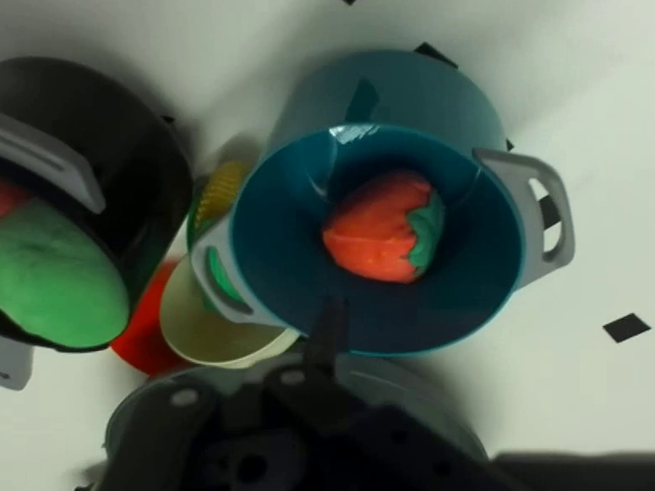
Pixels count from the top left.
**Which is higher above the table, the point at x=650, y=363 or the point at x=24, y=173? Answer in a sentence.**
The point at x=24, y=173 is higher.

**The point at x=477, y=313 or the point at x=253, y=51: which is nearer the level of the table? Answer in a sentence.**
The point at x=253, y=51 is lower.

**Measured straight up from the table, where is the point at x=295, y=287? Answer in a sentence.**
Its height is 6.1 centimetres.

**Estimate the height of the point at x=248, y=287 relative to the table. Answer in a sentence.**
Its height is 8.2 centimetres.

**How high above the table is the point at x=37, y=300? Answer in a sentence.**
It's 9.8 centimetres up.

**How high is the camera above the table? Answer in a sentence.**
It's 26.6 centimetres up.

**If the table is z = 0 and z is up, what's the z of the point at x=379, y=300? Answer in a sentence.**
Its height is 5.1 centimetres.

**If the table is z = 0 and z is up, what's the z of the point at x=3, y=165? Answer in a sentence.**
Its height is 8.9 centimetres.

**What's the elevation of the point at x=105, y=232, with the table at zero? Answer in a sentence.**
It's 8.6 centimetres up.

